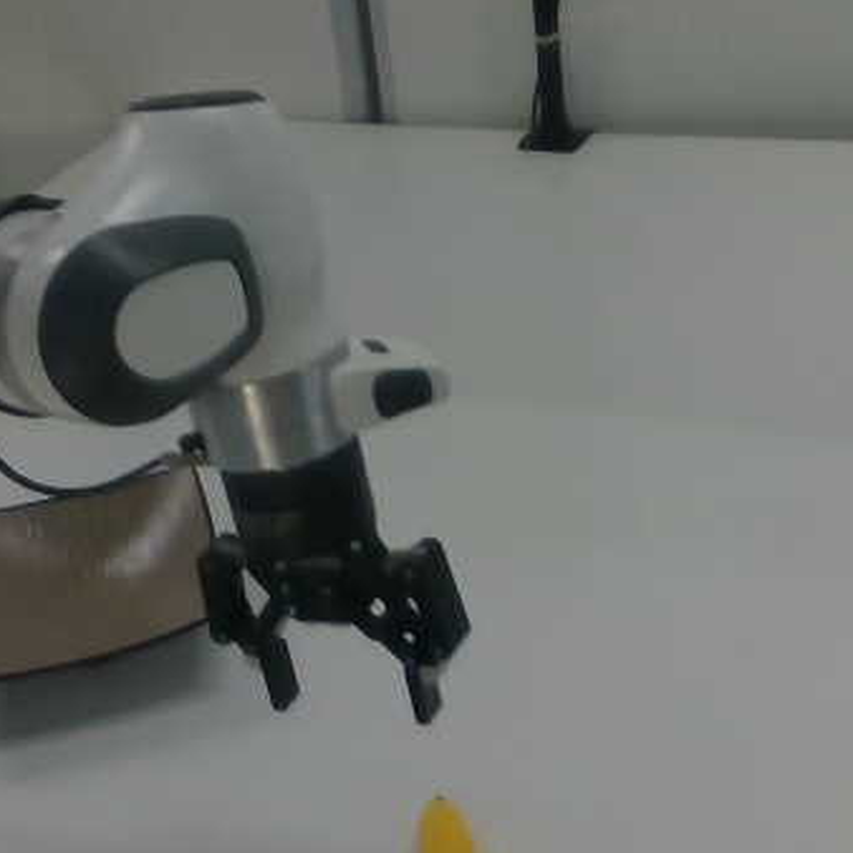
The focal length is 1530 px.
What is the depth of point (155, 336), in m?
0.661
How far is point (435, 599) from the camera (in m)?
0.786
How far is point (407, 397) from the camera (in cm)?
77.1
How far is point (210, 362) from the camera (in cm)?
68.5
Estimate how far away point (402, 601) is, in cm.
82.0
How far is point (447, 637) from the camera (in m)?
0.792
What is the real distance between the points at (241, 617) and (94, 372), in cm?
25.4
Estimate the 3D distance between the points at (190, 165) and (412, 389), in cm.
16.4
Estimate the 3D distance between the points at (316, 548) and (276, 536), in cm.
2.1
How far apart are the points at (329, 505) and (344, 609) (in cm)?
6.5
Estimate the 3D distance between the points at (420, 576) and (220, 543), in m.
0.129
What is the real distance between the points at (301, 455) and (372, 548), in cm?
7.5
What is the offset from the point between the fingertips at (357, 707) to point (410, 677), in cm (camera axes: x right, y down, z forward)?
2.8, -2.3, -4.3
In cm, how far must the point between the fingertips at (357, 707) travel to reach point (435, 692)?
5.9
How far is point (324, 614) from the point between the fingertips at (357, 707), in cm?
6.9
